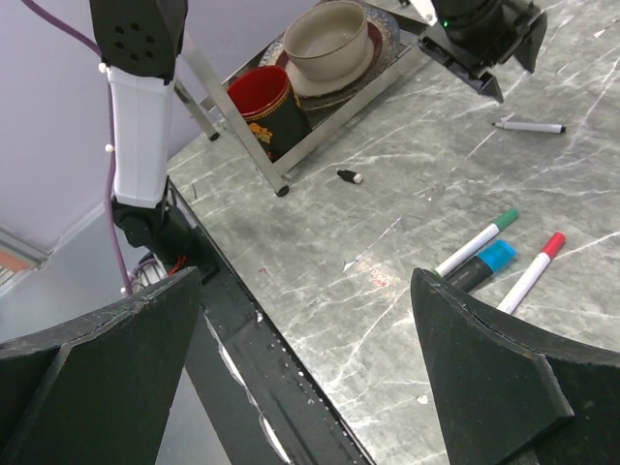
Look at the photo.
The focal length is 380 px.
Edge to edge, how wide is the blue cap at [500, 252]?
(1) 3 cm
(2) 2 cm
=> (1) 3 cm
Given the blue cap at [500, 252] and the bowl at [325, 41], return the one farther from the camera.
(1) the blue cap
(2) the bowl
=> (2) the bowl
